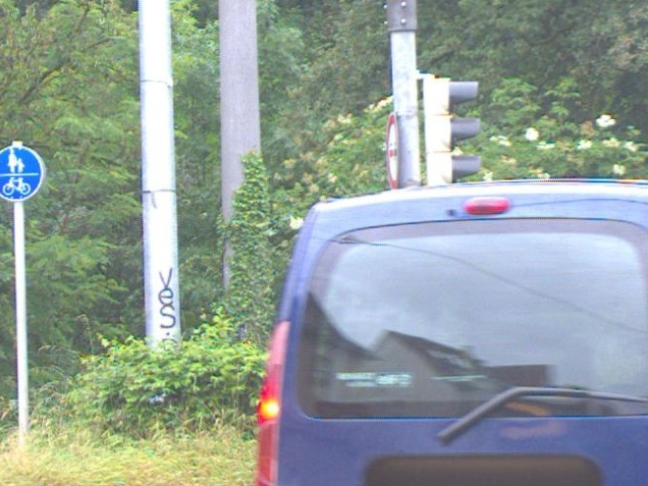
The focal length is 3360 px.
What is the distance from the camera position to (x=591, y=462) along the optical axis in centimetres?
972

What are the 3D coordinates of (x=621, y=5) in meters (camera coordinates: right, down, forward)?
(3.10, -2.46, 35.28)

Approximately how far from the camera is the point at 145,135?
3557 centimetres

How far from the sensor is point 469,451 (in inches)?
384

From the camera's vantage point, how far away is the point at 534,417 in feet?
31.5

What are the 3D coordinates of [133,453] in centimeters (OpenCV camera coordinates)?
(-139, 152, 2441)

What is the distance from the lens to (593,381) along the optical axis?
9.81 meters

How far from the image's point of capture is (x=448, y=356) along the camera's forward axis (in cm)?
996

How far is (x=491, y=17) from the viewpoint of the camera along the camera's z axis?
35664 mm

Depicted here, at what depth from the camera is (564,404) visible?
9675mm

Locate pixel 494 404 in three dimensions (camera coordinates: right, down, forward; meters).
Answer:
(0.50, 0.47, 9.83)

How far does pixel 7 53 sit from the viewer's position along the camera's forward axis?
3391cm
